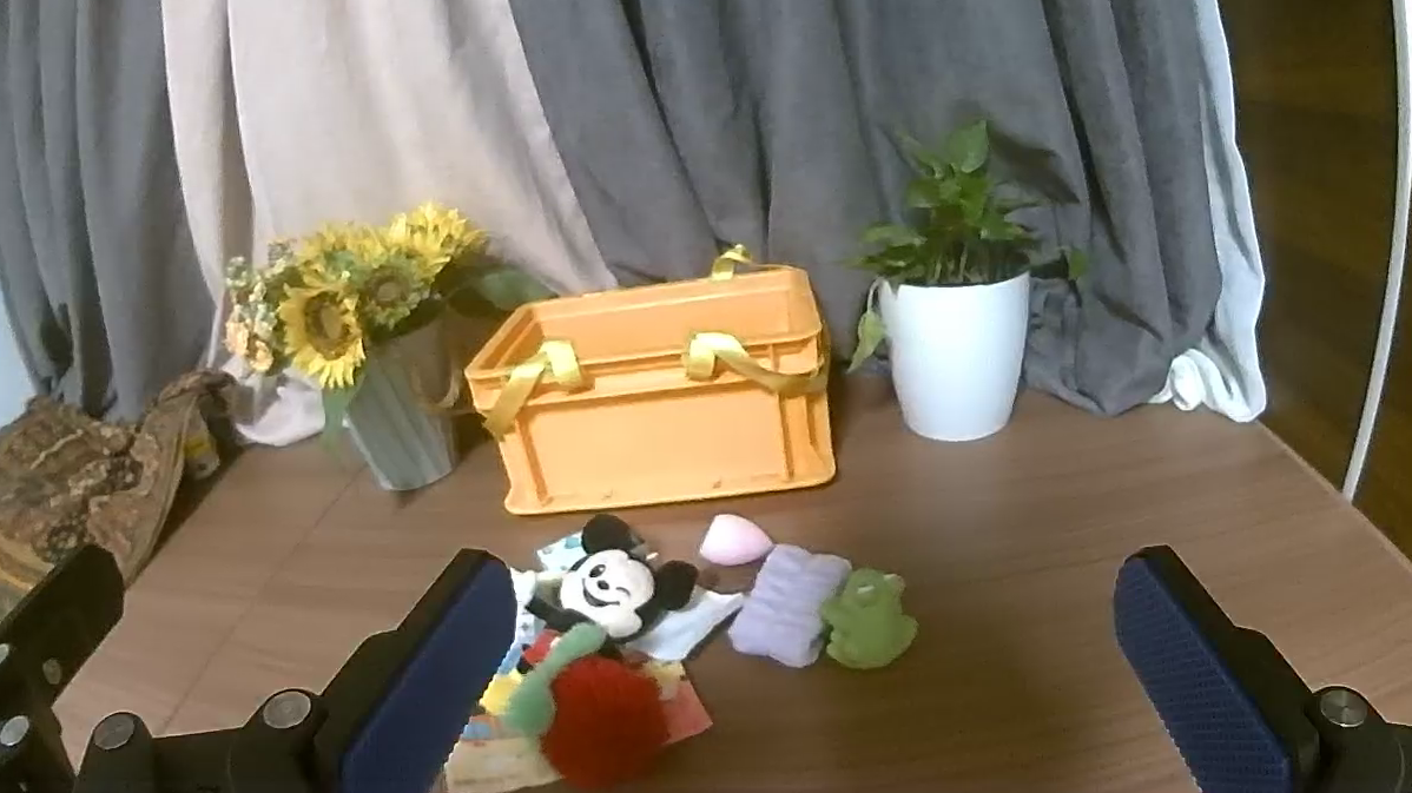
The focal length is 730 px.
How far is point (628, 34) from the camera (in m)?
0.63
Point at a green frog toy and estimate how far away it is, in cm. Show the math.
Location: (871, 630)
Edges: (826, 624), (906, 614)
Size in the image = √((906 − 826)² + (624 − 614)²) = 81 px
True size ≈ 4.6 cm
Depth = focal length × true size ÷ size in the image = 730 × 4.6 ÷ 81 = 41.5 cm
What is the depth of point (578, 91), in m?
0.66
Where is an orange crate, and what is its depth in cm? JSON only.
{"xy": [668, 391], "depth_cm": 55.3}
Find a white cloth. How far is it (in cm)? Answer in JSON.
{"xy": [347, 67], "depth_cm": 61.4}
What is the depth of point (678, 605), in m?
0.44
